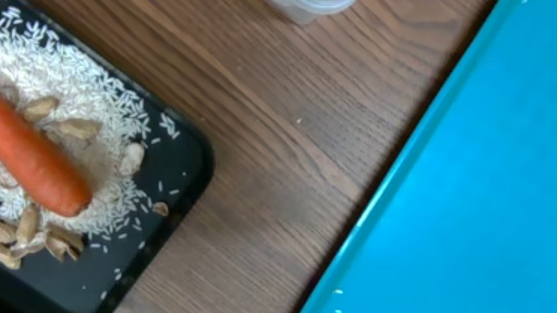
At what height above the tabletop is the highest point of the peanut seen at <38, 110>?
1.6 centimeters
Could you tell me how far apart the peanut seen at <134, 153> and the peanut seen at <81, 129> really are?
3.4 centimeters
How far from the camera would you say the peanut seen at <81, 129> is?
29.7 centimeters
